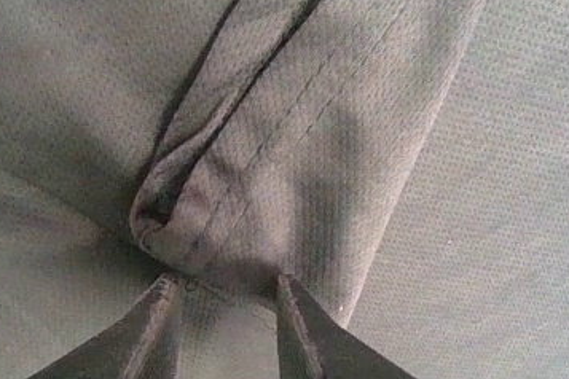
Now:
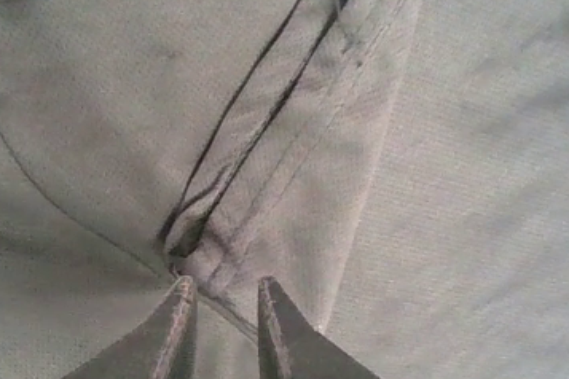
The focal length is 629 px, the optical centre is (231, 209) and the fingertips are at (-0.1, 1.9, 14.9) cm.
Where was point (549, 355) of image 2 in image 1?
out of view
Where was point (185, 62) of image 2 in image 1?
out of view
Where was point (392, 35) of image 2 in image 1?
out of view
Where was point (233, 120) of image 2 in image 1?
[235, 30]
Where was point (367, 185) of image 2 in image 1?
[428, 123]
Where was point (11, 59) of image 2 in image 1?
out of view
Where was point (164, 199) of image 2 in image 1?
[130, 142]
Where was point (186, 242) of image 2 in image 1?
[164, 201]
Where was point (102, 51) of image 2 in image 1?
out of view
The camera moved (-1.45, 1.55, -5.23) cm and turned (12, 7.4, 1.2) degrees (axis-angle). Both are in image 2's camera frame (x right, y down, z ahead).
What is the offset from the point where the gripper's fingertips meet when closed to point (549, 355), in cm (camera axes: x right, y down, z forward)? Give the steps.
Same point in image 1: out of view, so can't triangulate
Depth by eye: about 25.1 cm
Right of the camera = (x - centre x) * depth / focal length = (549 - 231) * 25.1 / 629 = 12.7 cm
Down from the camera = (y - centre y) * depth / focal length = (355 - 209) * 25.1 / 629 = 5.8 cm
From the fingertips = (right, down, depth) - fingertips = (12.7, 5.8, 25.1) - (-0.1, 1.9, 14.9) = (12.8, 3.9, 10.2) cm
Is that point where the fingertips would close? no
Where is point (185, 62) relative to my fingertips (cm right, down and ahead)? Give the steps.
Same point in image 1: out of view, so can't triangulate
Depth by eye: about 17.5 cm
Right of the camera = (x - centre x) * depth / focal length = (185 - 231) * 17.5 / 629 = -1.3 cm
Down from the camera = (y - centre y) * depth / focal length = (62 - 209) * 17.5 / 629 = -4.1 cm
From the fingertips = (right, down, depth) - fingertips = (-1.3, -4.1, 17.5) - (-0.1, 1.9, 14.9) = (-1.2, -6.0, 2.6) cm
Is that point where the fingertips would close? no
